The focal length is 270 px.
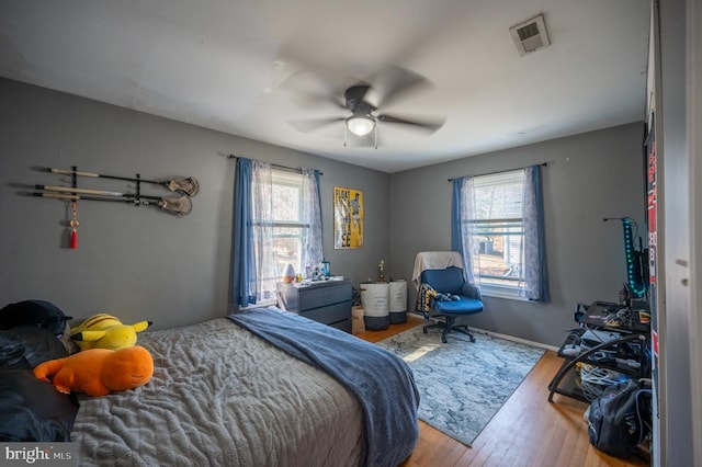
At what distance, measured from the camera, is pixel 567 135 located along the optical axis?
305 cm

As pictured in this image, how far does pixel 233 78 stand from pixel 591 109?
3.04 meters

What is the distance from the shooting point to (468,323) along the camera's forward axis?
386 centimetres

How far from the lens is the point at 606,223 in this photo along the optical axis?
9.34 feet

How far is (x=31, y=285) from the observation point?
2.01m

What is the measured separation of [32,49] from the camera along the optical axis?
5.41 feet

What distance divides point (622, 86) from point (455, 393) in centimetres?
275

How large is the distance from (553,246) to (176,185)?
4167 millimetres

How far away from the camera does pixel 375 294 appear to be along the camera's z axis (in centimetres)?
388

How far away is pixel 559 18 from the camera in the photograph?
4.62 ft

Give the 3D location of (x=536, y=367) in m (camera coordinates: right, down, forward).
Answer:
(1.90, 1.37, 2.75)

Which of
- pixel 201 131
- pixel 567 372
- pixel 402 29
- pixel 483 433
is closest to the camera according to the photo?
pixel 402 29

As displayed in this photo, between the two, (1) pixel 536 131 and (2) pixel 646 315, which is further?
(1) pixel 536 131

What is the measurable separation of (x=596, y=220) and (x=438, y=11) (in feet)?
9.39

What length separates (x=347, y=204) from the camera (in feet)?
13.6

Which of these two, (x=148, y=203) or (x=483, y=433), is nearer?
(x=483, y=433)

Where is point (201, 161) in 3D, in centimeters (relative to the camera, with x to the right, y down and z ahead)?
(-156, -75, 280)

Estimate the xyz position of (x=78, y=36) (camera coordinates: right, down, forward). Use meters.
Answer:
(-1.56, -1.13, 1.54)

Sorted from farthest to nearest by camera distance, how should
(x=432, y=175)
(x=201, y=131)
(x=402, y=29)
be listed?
(x=432, y=175) → (x=201, y=131) → (x=402, y=29)

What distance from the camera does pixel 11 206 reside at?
6.43ft

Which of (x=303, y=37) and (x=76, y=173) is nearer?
(x=303, y=37)

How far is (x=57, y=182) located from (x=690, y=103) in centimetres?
338

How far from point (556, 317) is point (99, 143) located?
4939 millimetres
